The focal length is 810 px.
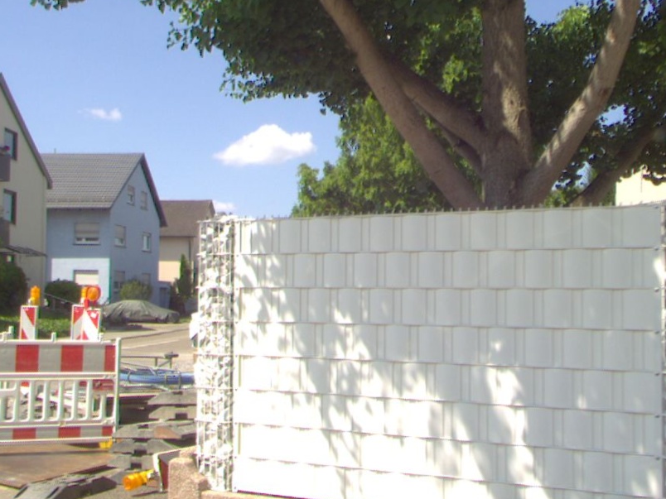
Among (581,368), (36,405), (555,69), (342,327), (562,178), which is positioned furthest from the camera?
(36,405)

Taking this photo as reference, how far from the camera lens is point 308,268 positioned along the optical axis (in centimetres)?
489

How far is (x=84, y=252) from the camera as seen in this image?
165 feet

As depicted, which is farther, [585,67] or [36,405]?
[36,405]

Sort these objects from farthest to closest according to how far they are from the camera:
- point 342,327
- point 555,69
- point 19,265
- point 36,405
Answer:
point 19,265 → point 36,405 → point 555,69 → point 342,327

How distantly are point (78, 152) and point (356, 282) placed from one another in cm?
5434

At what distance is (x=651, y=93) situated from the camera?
7.17m

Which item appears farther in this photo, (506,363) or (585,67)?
(585,67)

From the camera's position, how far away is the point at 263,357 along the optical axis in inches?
196

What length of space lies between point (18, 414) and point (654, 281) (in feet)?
25.1

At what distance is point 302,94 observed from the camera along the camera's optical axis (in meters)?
8.30

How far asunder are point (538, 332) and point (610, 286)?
0.43 meters

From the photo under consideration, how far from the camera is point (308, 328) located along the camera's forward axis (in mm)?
4877

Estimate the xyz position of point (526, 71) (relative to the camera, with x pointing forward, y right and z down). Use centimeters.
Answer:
(586, 140, -123)

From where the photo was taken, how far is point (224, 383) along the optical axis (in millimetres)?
5007

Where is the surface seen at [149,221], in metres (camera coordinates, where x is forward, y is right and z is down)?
(58.07, -12.96, -1.89)

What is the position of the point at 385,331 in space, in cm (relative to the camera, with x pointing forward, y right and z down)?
(463, 30, 45)

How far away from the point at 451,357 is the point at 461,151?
7.94ft

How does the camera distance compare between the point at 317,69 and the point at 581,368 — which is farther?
the point at 317,69

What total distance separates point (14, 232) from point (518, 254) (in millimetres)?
36679

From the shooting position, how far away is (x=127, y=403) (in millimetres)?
8879

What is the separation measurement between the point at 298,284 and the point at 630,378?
197cm

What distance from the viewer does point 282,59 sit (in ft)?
16.3
